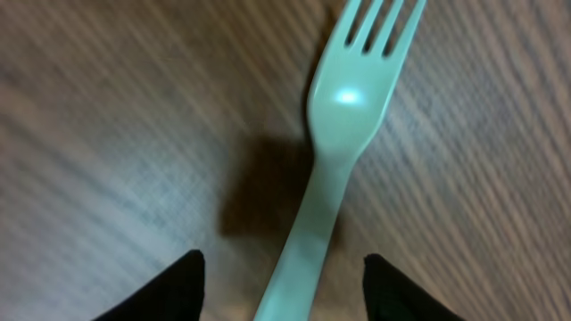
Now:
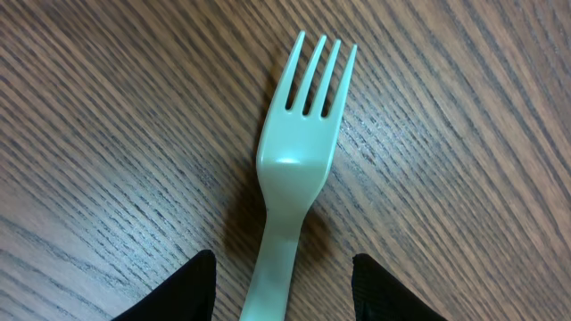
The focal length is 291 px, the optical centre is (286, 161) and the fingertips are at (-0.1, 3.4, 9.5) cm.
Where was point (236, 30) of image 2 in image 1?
out of view
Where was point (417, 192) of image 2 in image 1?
[472, 150]
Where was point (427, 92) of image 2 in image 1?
[499, 38]
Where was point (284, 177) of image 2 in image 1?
[336, 117]
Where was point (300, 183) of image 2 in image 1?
[353, 124]
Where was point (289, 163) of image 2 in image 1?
[343, 103]
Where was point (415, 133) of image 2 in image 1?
[479, 85]
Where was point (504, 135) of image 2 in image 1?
out of view
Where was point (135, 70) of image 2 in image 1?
out of view
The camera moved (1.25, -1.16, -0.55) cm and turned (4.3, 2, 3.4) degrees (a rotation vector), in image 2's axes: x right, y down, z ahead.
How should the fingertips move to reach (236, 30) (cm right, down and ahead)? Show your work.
Match in image 1: out of view, so can't triangulate
Depth by eye: about 9.2 cm
Right of the camera = (x - centre x) * depth / focal length = (236 - 286) * 9.2 / 291 = -1.6 cm
Down from the camera = (y - centre y) * depth / focal length = (30 - 161) * 9.2 / 291 = -4.1 cm
Offset = (right, down, depth) - fingertips = (-1.6, -4.1, 9.2) - (-0.1, 3.4, 9.5) = (-1.5, -7.5, -0.3) cm
If I closed now, would that point be between the fingertips? no
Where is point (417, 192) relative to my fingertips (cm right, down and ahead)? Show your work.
Match in image 1: (472, 150)
Lens distortion: small
Without the rotation = (472, 150) rotated by (-4.3, -2, -3.4) degrees = (457, 161)
Disparity in x = 457 - 417 = 40 px
Pixels from centre = 457 - 286 = 171 px
Depth = (focal length * move right - pixels from centre * move ahead) / disparity = (291 * 1.25 - 171 * (-0.55)) / 40 = (363.75 - (-94.05)) / 40 = 457.8 / 40 = 11.4 cm
Right of the camera = (x - centre x) * depth / focal length = (417 - 286) * 11.4 / 291 = 5.1 cm
Down from the camera = (y - centre y) * depth / focal length = (192 - 161) * 11.4 / 291 = 1.2 cm
Offset = (right, down, depth) - fingertips = (5.1, 1.2, 11.4) - (-0.1, 3.4, 9.5) = (5.2, -2.2, 1.9) cm
If I closed now, would that point be between the fingertips? no
